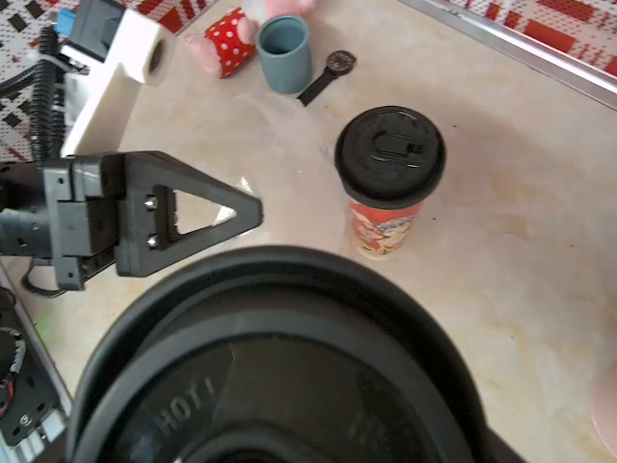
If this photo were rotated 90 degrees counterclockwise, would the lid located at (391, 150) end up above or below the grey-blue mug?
above
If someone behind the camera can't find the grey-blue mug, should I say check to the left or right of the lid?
left
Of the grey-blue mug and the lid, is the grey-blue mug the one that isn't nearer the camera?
yes
